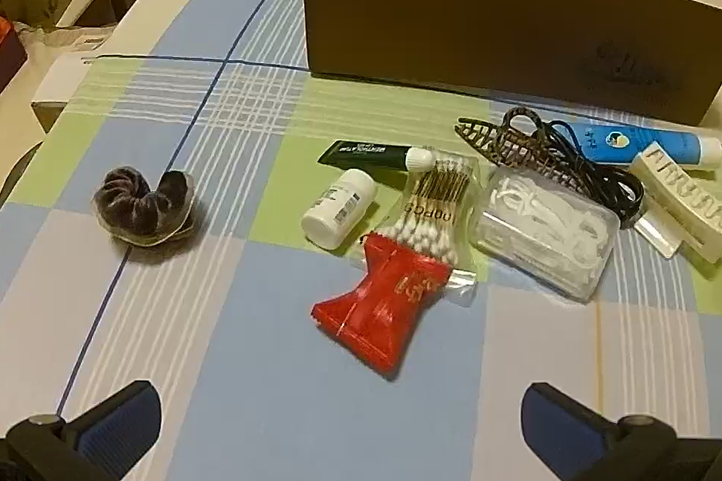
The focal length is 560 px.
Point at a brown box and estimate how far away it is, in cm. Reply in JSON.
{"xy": [508, 18], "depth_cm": 35.8}
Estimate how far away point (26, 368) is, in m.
0.29
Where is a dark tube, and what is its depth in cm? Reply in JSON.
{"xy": [363, 154], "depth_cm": 35.7}
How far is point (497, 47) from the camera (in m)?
0.38
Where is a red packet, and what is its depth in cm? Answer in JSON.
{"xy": [382, 301], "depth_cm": 28.4}
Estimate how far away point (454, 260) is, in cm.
32.1
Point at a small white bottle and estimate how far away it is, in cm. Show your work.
Position in the image: (339, 208)
Endpoints: (312, 243), (366, 173)
Size in pixels = sqrt((366 - 312)**2 + (243 - 173)**2) = 88 px
Actual size ~ 5.3 cm
Depth = focal length * actual size / size in pixels = 560 * 5.3 / 88 = 33.7 cm
